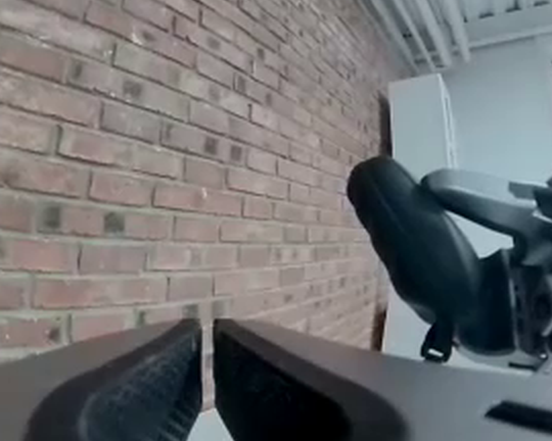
Question: Tell me the distance from the camera to point column 342, row 225.
Answer: Around 116.4 centimetres

Question: Tell me how far into the scene point column 375, row 333 sits, measured from the camera.
Answer: Around 155.8 centimetres

Question: Compared with point column 103, row 184, is point column 240, row 221 farther from the camera? Reply YES or NO.
Answer: YES

